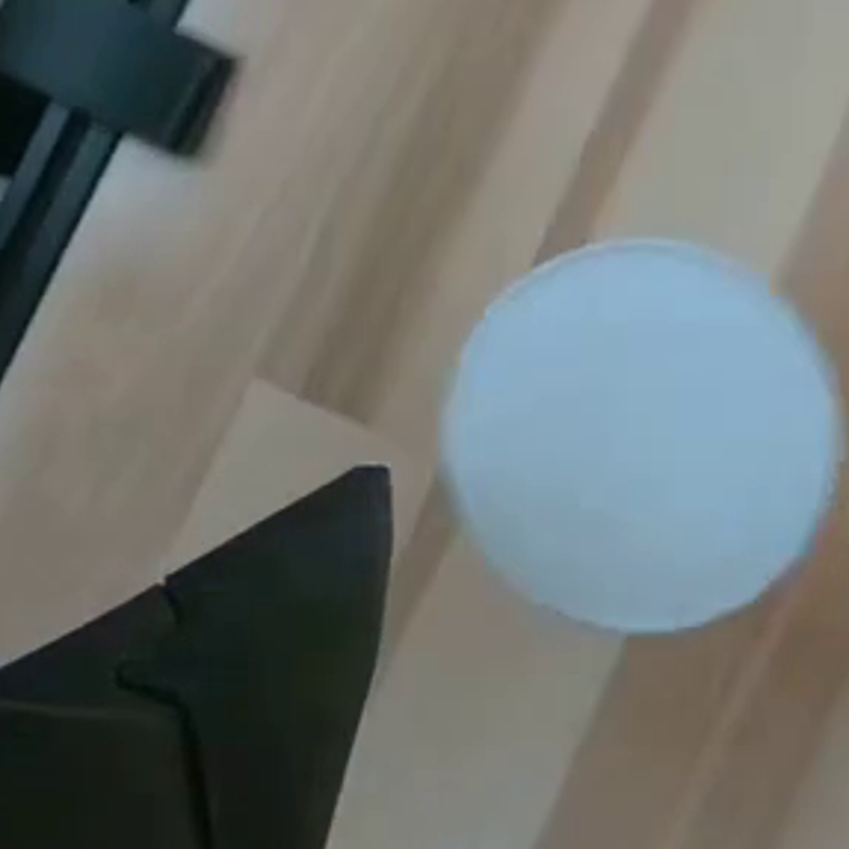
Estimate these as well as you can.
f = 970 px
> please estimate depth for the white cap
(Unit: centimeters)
11.3 cm from the camera.
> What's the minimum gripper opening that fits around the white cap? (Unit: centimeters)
Maybe 4.7 cm.
